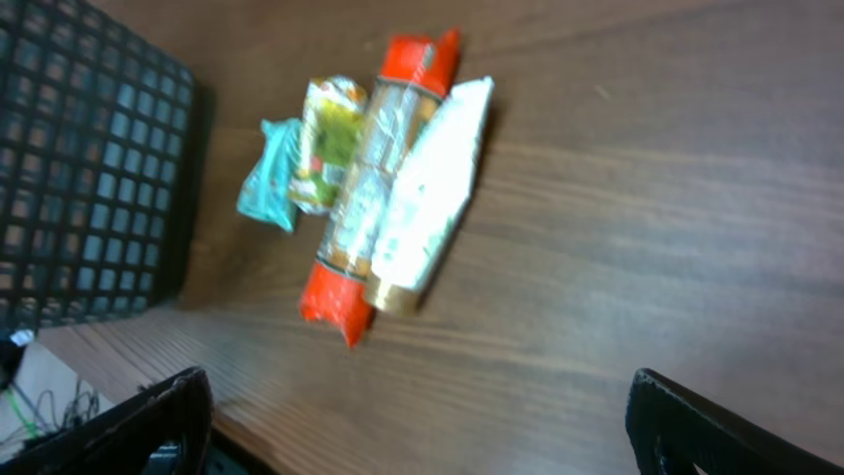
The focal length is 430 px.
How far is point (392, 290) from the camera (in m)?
0.359
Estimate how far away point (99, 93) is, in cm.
47.7
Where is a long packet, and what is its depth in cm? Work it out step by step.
Position in the image: (420, 61)
Edge pixels: (330, 322), (429, 38)
Apparent span = sqrt((429 - 330)^2 + (322 - 38)^2) = 301 px
Actual span ≈ 27.6 cm
Depth = focal length * actual span / apparent span = 430 * 27.6 / 301 = 39.4 cm
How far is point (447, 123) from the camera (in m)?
0.369
